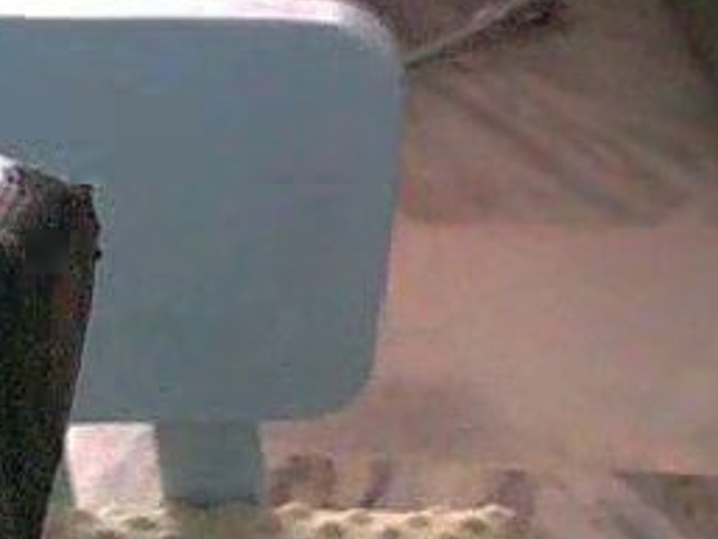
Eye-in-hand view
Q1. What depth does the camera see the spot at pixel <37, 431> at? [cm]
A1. approximately 9.0 centimetres

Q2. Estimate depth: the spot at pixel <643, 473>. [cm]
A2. approximately 99.2 centimetres

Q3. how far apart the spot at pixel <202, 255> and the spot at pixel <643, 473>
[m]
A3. approximately 0.644 metres

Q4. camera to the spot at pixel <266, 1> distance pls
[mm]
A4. approximately 417 millimetres

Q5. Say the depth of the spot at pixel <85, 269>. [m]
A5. approximately 0.100 metres

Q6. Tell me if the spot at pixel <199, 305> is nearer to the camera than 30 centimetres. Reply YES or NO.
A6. NO

